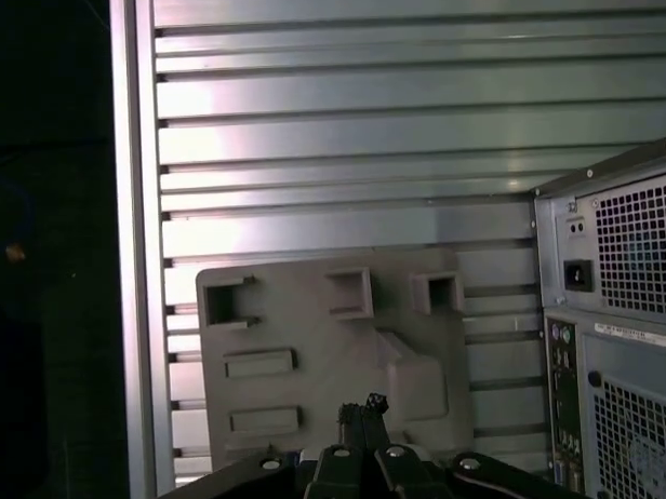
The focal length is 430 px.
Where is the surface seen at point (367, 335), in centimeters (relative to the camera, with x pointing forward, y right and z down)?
(35.2, 2.8, 7.1)

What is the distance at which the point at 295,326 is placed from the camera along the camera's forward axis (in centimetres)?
35.2

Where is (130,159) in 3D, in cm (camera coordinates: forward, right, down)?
(36.2, -17.1, -7.6)

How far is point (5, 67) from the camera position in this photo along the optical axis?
118.4 centimetres

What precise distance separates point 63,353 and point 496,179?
1.21m

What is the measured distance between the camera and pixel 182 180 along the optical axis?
1.193ft

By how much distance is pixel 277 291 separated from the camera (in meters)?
0.35

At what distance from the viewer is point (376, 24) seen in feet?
1.22

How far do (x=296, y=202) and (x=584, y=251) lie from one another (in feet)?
0.74

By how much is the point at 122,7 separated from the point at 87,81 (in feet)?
3.23

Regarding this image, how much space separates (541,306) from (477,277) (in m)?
0.06

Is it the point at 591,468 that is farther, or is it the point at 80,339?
the point at 80,339

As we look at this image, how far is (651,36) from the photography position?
1.231 ft

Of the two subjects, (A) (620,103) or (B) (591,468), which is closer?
(B) (591,468)

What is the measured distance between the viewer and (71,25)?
1.19 m

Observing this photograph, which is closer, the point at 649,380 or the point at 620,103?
the point at 649,380

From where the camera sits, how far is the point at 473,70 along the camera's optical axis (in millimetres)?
370
